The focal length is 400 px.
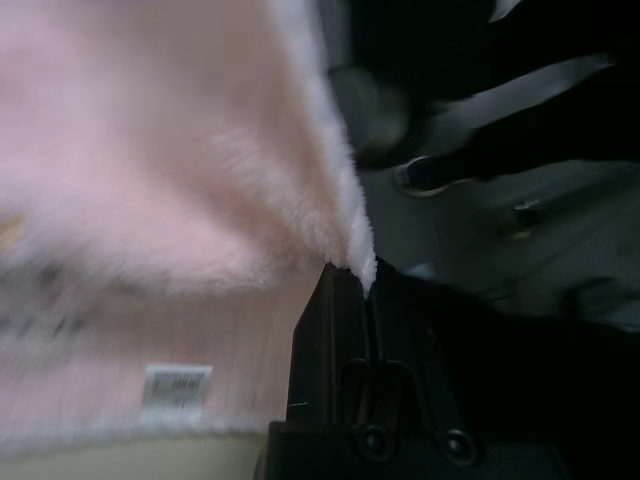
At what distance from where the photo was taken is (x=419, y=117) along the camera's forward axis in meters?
0.37

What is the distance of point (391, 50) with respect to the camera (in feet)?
1.16

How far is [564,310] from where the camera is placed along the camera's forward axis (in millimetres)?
1194

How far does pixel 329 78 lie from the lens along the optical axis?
0.34 m

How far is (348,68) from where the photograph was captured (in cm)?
34.3

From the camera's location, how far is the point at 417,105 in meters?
0.36

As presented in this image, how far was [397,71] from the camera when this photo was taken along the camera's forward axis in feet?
1.17
